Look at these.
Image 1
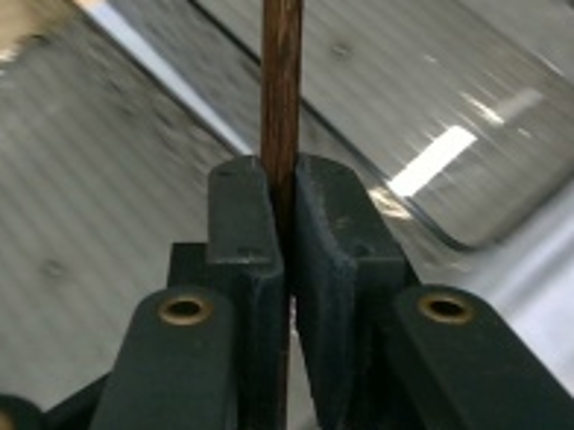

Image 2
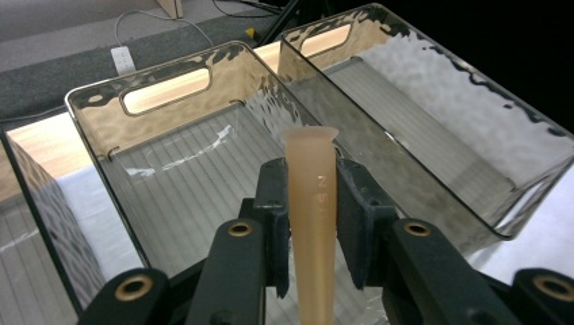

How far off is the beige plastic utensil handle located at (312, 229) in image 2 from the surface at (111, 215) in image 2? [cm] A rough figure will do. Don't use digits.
twenty-two centimetres

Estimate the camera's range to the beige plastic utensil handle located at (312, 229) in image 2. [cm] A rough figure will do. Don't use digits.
eight centimetres

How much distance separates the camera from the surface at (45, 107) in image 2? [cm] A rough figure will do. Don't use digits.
one hundred thirteen centimetres

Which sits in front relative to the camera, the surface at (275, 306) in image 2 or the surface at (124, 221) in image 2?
the surface at (124, 221) in image 2

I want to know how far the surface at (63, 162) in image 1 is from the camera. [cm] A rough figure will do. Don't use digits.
thirty-one centimetres

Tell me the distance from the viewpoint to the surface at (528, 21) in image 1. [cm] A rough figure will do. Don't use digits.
thirty-three centimetres

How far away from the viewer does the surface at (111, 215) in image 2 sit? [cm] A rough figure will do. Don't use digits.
twenty-four centimetres

